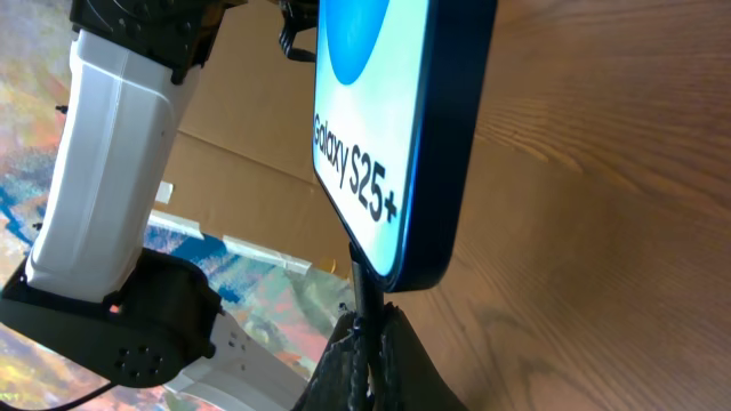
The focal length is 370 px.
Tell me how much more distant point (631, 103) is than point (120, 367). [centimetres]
13.0

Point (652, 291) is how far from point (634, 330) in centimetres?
3.7

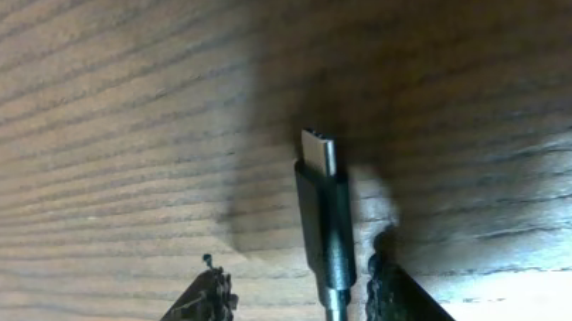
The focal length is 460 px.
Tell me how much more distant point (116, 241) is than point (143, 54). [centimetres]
3.6

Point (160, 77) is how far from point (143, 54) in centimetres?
0.5

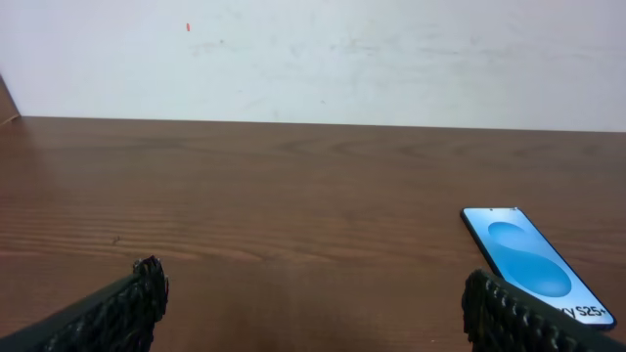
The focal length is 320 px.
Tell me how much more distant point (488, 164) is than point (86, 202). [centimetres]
11.0

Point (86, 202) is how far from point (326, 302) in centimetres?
32.4

